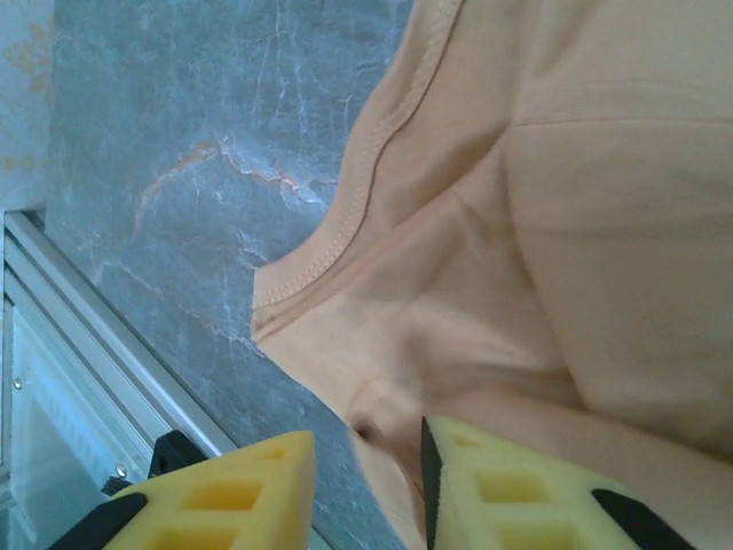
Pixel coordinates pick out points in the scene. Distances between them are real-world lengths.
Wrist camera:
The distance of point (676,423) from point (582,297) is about 0.031 metres.
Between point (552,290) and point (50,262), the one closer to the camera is point (552,290).
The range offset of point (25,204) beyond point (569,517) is 0.264 metres.
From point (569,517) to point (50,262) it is 0.330 metres.
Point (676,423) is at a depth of 0.091 metres.
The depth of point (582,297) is 0.097 metres.
